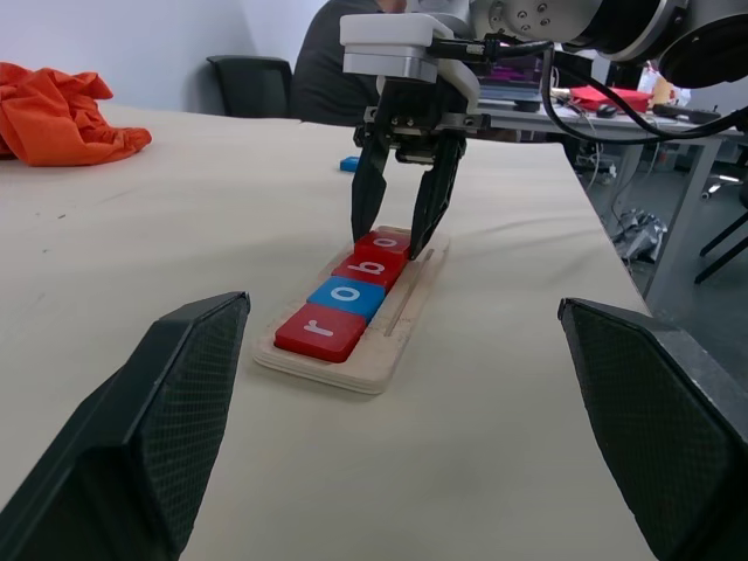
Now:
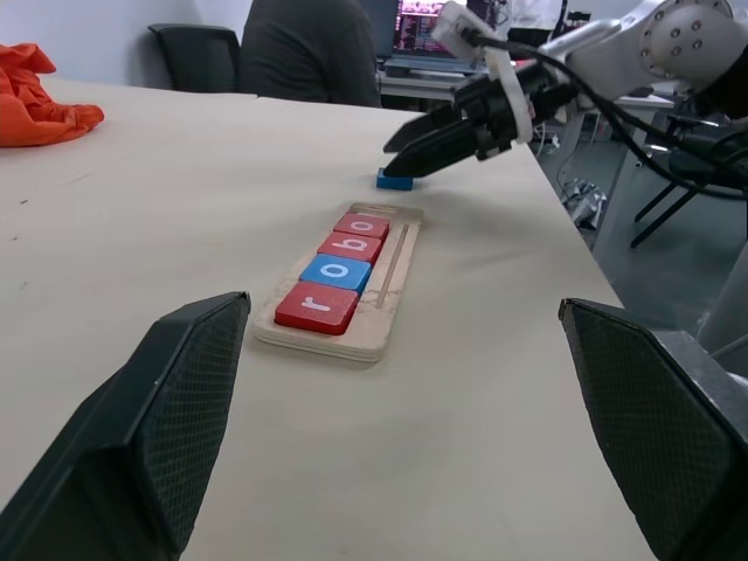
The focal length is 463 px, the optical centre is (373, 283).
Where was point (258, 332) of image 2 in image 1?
[256, 354]
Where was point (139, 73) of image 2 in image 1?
[196, 101]
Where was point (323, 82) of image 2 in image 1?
hidden
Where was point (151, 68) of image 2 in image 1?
[207, 96]
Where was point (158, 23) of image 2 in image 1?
[216, 55]
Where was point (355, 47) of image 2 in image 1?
hidden
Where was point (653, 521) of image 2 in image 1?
on the gripper
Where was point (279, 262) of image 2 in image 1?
[295, 283]
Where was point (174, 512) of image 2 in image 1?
on the gripper
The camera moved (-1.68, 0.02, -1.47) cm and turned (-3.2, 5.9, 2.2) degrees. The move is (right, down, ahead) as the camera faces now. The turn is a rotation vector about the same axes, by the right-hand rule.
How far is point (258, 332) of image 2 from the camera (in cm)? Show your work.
Same point in image 1: (256, 354)
Lens distortion: small
With the camera's turn undone = (256, 354) rotated by (3.2, -5.9, -2.2) degrees = (207, 335)
Disparity in x = 207 - 258 = -51 px
Pixels from centre = 207 - 373 = -166 px
Depth = (focal length · move right - pixels from centre · move ahead) / disparity = (463 · (-1.68) - (-166) · (-1.47)) / (-51) = (-777.84 - 244.02) / (-51) = -1021.86 / (-51) = 20.0 cm
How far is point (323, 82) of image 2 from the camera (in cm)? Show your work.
Same point in image 1: hidden, so can't triangulate
Estimated depth ≈ 103.9 cm
